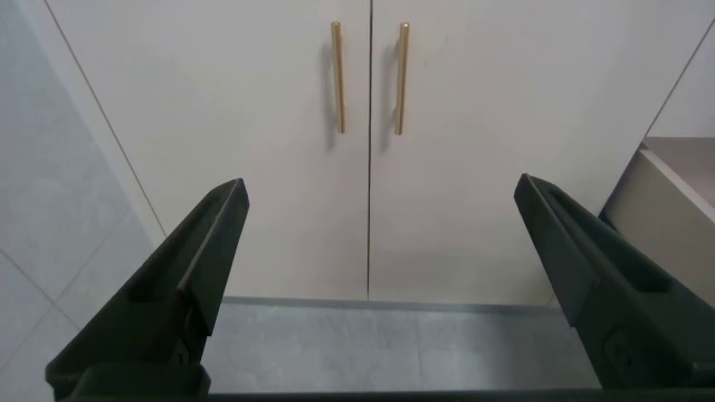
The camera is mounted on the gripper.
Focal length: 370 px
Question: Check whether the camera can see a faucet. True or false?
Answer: False

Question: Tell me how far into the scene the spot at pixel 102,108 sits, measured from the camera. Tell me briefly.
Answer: 519 mm.

